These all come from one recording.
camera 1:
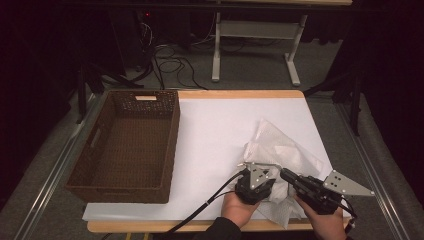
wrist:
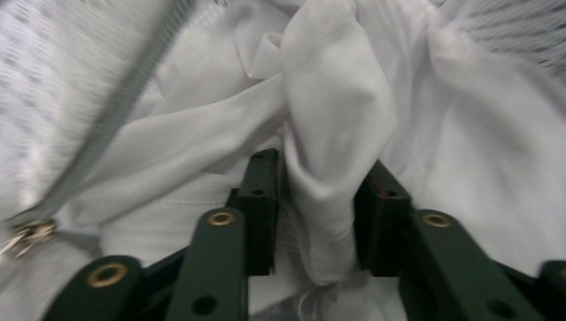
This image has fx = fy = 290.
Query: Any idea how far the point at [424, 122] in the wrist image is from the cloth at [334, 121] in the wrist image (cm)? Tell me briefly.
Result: About 6.8 centimeters.
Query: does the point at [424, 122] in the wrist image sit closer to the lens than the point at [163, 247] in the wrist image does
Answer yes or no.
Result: no
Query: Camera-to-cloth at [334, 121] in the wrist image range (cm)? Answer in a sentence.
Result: The camera is 8.4 centimeters from the cloth at [334, 121] in the wrist image.
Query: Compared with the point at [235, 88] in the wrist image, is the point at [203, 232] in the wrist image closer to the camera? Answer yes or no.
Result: yes
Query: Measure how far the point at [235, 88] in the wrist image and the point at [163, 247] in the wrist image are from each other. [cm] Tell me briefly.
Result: ~6.7 centimeters
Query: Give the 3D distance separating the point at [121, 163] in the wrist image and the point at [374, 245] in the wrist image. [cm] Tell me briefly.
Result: Straight line: 8.5 centimeters.
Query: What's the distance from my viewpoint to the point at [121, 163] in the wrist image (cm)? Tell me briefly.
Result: It's about 9.9 centimeters away.
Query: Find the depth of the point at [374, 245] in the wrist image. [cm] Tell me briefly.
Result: Maybe 7.4 centimeters.
